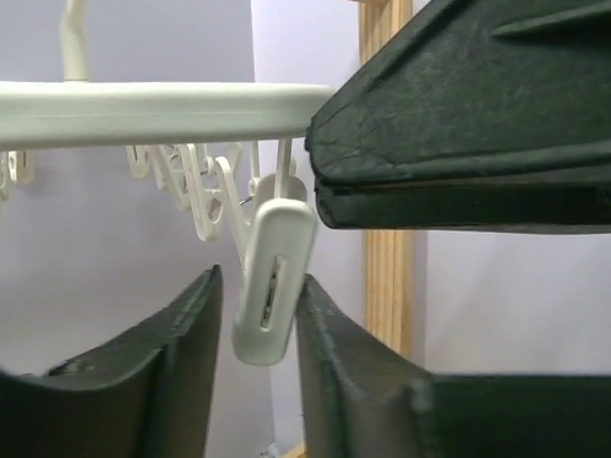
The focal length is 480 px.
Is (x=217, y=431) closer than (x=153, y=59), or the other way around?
(x=153, y=59)

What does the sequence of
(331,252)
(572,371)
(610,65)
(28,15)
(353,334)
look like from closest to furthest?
(610,65)
(353,334)
(28,15)
(572,371)
(331,252)

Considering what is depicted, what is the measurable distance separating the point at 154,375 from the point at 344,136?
0.047m

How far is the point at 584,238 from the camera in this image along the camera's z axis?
41.0 cm

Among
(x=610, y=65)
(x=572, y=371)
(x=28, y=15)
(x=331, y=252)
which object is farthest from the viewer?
(x=331, y=252)

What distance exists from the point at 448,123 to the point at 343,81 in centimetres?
46.0

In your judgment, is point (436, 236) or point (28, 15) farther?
point (436, 236)

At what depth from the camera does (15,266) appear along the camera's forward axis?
39.3 cm

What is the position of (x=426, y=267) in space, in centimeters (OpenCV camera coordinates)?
(12.4, 4.0, 50.0)

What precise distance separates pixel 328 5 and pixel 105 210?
31.2 cm

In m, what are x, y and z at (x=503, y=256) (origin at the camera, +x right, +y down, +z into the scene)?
(0.182, 0.025, 0.451)

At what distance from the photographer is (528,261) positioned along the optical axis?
1.443 feet

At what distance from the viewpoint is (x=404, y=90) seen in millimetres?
75

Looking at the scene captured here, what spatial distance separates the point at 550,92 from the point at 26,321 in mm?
446

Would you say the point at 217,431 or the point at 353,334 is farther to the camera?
the point at 217,431

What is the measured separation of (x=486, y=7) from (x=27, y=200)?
41.3 cm

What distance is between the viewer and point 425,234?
0.493 m

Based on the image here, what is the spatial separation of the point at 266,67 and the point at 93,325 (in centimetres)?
34.7

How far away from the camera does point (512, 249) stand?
1.461ft

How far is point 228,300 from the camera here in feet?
1.944

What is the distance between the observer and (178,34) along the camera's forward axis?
1.614 feet

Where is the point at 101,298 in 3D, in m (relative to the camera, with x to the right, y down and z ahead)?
(-0.200, 0.068, 0.458)

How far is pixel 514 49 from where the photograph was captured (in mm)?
75
